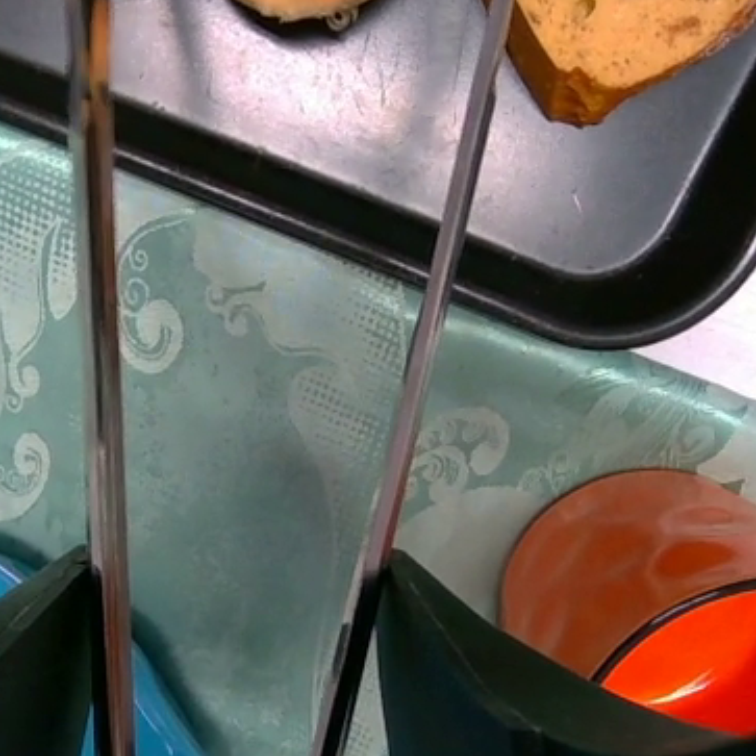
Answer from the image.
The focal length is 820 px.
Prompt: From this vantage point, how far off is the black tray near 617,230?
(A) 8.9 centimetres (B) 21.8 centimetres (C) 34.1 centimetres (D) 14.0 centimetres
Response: B

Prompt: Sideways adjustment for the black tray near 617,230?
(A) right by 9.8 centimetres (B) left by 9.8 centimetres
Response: A

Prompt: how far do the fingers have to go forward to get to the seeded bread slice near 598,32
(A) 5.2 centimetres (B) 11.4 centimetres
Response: B

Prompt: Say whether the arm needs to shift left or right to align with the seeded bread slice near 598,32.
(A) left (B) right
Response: B

